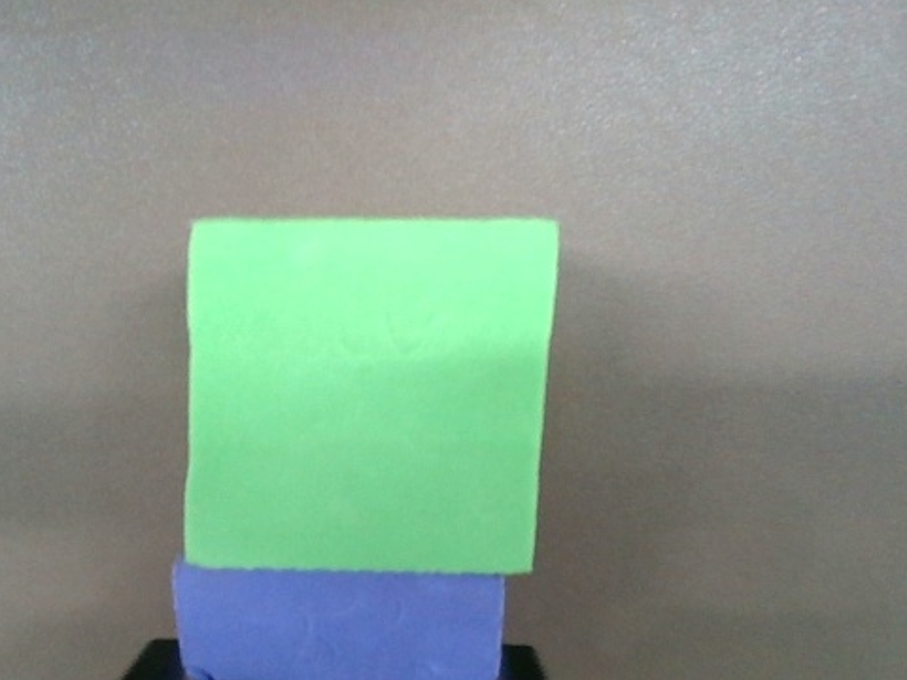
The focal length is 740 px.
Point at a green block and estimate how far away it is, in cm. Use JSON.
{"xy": [367, 373], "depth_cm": 11.7}
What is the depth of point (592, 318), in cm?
17.1
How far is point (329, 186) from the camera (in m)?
0.17
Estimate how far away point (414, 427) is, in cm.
11.8
